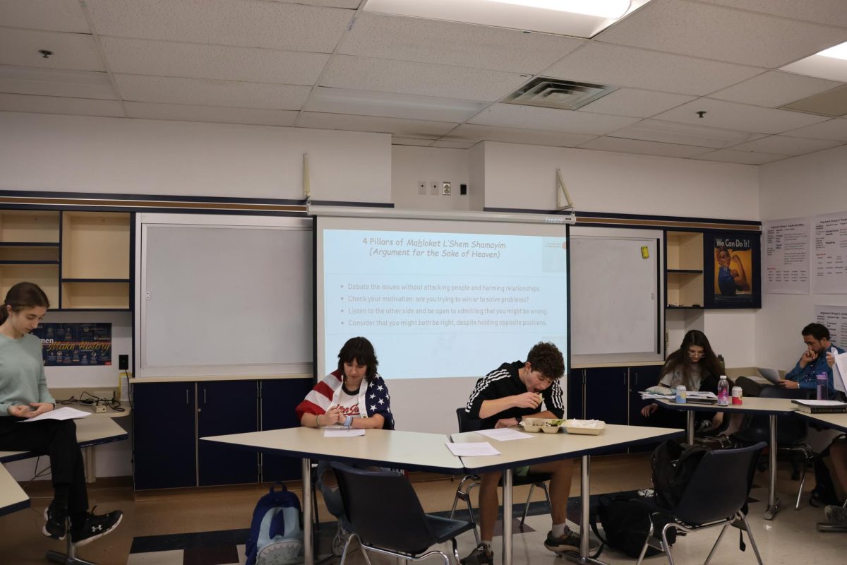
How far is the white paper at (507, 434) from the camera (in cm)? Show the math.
Edge pixels: (474, 431), (533, 435)
Real size ≈ 31.4 cm
Size in the image = √((533 − 474)² + (435 − 431)²) = 59 px
Focal length ≈ 660 px
Depth = focal length × real size / size in the image = 660 × 31.4 / 59 = 351.3 cm
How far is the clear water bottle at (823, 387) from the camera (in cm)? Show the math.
Edge pixels: (821, 372), (823, 399)
Real size ≈ 21.5 cm
Size in the image = √((823 − 821)² + (399 − 372)²) = 27 px
Depth = focal length × real size / size in the image = 660 × 21.5 / 27 = 525.6 cm
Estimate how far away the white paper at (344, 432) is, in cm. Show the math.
Edge pixels: (323, 432), (365, 431)
Real size ≈ 23.0 cm
Size in the image = √((365 − 323)² + (432 − 431)²) = 42 px
Depth = focal length × real size / size in the image = 660 × 23.0 / 42 = 361.4 cm
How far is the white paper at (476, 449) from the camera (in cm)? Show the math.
Edge pixels: (449, 450), (498, 450)
Real size ≈ 23.3 cm
Size in the image = 498 − 449 = 49 px
Depth = focal length × real size / size in the image = 660 × 23.3 / 49 = 313.8 cm
